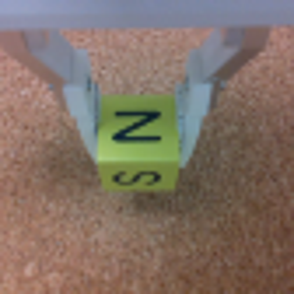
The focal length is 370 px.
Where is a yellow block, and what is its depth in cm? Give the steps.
Pixel: (138, 134)
Opposite edges: (99, 143), (176, 143)
Apparent span = 176 - 99 = 77 px
True span ≈ 3.4 cm
Depth = focal length · true span / apparent span = 370 · 3.4 / 77 = 16.3 cm
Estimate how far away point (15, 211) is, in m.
0.21
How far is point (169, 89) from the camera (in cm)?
26.0
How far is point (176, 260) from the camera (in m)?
0.20
